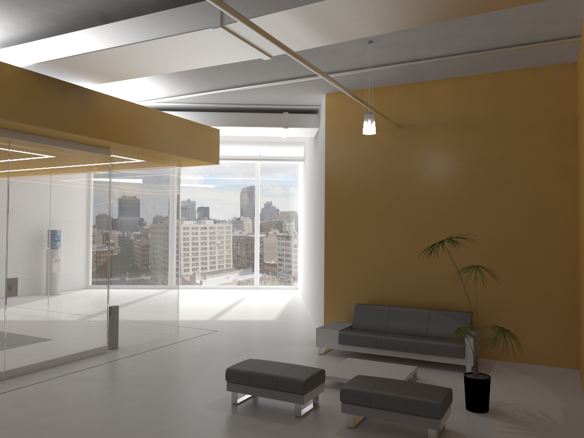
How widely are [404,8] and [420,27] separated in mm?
1685

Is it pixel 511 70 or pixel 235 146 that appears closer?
pixel 511 70

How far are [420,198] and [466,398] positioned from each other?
3674 millimetres

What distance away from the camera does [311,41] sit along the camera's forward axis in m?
5.49

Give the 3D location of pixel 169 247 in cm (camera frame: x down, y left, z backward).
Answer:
(53, 230, -944)

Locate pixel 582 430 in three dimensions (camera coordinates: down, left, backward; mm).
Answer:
(2118, -2904, -5055)

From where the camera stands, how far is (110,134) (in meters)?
7.58

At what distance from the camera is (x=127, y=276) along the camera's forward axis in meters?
8.52

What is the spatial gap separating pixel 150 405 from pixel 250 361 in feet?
3.99

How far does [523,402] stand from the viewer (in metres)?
5.90

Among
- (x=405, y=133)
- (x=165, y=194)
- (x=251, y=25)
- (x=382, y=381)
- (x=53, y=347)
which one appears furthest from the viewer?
(x=165, y=194)

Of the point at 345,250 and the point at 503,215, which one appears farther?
the point at 345,250

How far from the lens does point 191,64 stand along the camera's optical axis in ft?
20.5

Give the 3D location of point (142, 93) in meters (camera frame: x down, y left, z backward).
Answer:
(-2.32, 2.78, -9.38)

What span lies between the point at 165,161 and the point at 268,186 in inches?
318

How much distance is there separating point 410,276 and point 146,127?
5.02 m

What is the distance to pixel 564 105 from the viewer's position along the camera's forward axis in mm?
7498

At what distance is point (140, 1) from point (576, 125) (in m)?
6.21

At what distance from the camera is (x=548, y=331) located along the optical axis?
7515 millimetres

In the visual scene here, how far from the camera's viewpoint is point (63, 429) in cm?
499

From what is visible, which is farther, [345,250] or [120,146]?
[345,250]

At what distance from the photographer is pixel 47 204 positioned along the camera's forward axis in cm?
719

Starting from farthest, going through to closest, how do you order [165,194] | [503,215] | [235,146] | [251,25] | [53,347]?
[235,146] → [165,194] → [503,215] → [53,347] → [251,25]
